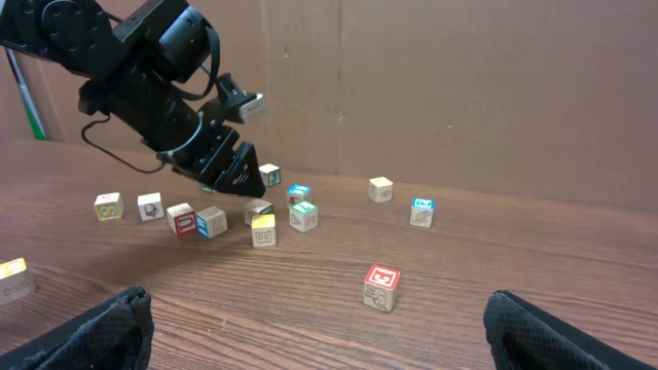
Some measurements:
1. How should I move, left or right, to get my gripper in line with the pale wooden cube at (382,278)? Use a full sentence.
To reach the pale wooden cube at (382,278), the hand has to go right.
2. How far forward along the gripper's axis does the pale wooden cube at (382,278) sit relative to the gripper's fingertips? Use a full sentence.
Along where the gripper points, the separation between its tips and the pale wooden cube at (382,278) is 0.194 m.
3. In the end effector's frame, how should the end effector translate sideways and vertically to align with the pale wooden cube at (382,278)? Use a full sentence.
To center the pale wooden cube at (382,278) on the tool axis, the gripper moves 0.056 m to the right and 0.154 m down.
